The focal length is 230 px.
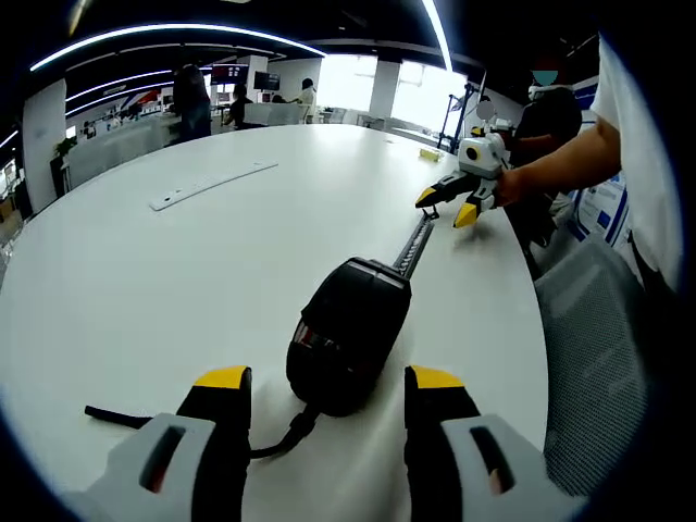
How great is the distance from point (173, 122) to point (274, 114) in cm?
188.2

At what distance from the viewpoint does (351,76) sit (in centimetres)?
434.3

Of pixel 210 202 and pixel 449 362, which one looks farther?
pixel 210 202

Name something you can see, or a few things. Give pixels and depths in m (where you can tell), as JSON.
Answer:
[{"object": "grey mesh chair", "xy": [593, 360]}, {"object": "case", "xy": [348, 332], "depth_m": 0.093}]

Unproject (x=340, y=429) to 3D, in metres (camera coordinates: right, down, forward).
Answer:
(0.001, 0.104, 0.117)

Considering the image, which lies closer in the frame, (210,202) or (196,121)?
(210,202)

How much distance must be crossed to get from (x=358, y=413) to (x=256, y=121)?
1889 millimetres

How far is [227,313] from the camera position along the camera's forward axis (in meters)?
0.17

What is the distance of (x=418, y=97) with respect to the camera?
13.214ft

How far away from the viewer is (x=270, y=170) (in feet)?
1.47

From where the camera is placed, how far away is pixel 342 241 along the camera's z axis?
272 mm

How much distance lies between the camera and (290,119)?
5.375ft

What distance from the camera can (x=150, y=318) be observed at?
0.471 ft

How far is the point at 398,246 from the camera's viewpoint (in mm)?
286

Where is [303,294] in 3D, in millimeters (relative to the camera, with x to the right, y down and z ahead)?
(-32, 27, 200)

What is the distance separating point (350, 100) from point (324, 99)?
2.335 ft

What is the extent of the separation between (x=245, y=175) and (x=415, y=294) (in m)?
0.39

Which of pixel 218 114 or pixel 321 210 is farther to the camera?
pixel 218 114
